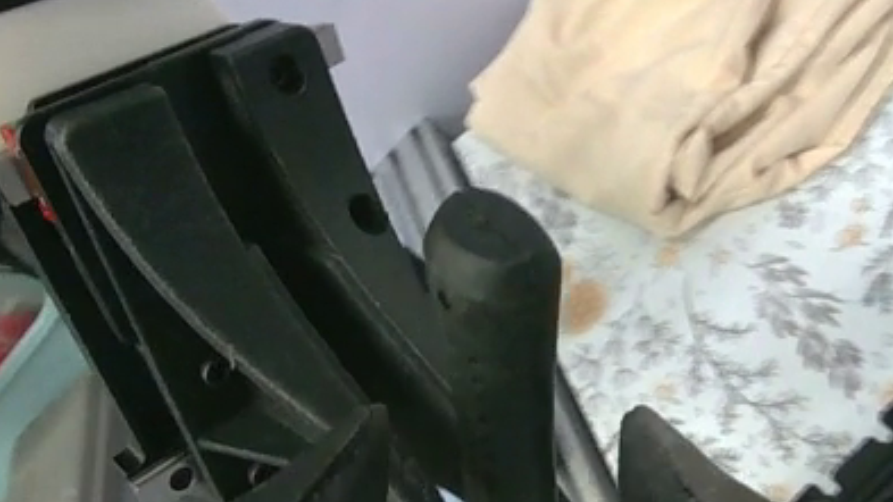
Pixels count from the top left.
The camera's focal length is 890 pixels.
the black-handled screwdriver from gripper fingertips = 44 mm
